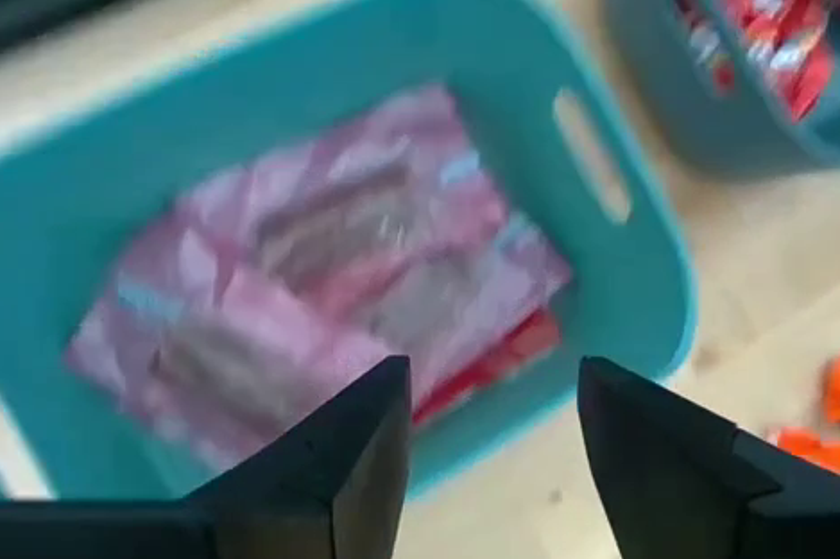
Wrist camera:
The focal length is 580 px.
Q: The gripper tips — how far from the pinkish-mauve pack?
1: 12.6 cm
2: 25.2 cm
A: 1
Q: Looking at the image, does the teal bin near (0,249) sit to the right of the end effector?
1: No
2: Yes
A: 1
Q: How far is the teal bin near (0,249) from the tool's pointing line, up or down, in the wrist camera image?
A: up by 0.6 cm
